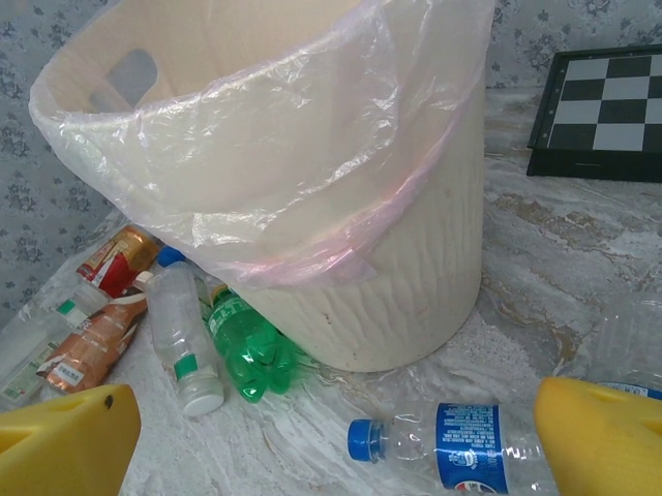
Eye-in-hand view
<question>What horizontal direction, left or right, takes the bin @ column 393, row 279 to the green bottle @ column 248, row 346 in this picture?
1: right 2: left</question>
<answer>2</answer>
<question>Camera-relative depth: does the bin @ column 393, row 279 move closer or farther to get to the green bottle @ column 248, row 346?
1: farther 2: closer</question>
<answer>1</answer>
